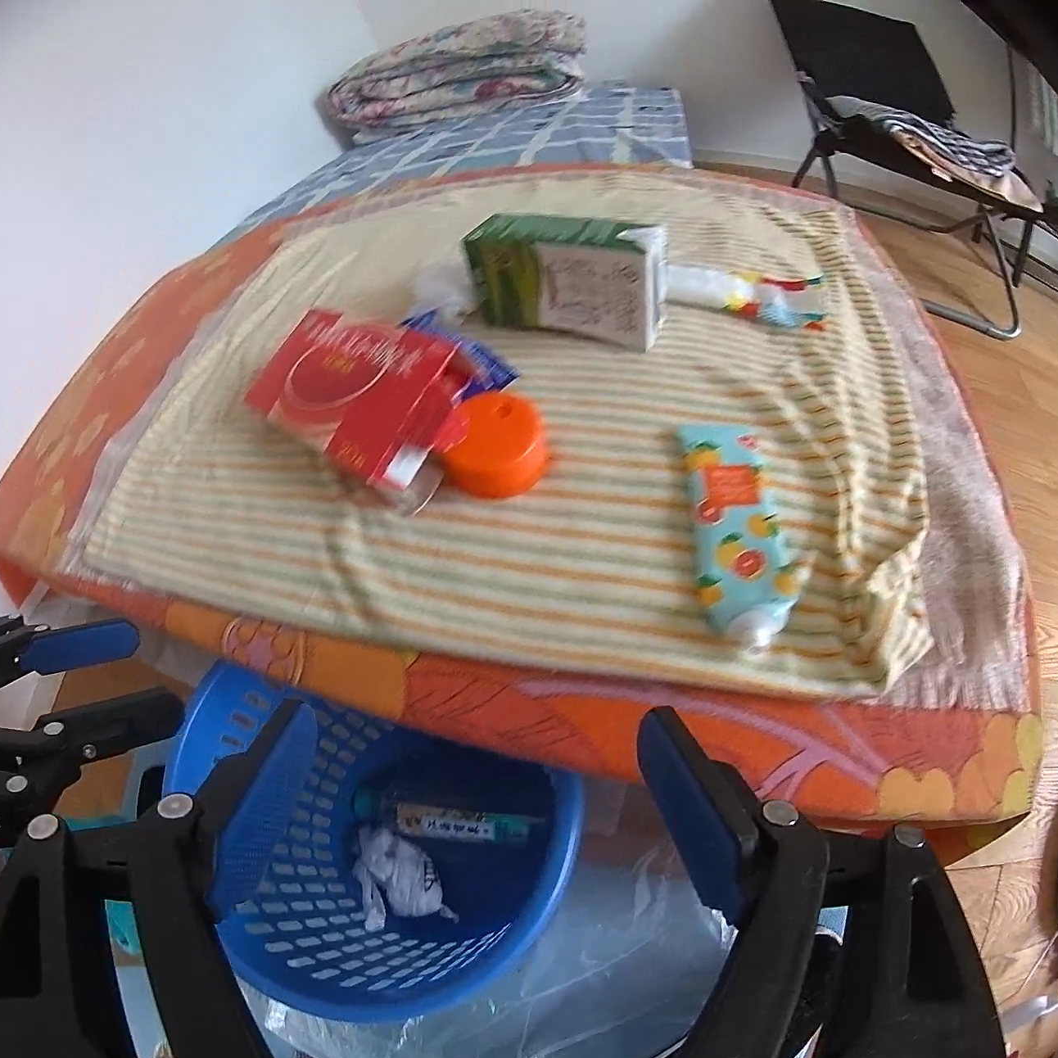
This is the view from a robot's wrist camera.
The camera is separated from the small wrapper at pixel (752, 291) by 24.5 cm.
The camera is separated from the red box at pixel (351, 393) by 23.5 cm.
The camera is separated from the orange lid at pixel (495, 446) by 21.0 cm.
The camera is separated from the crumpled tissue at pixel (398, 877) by 37.9 cm.
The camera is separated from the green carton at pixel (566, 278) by 23.5 cm.
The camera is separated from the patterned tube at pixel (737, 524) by 18.2 cm.
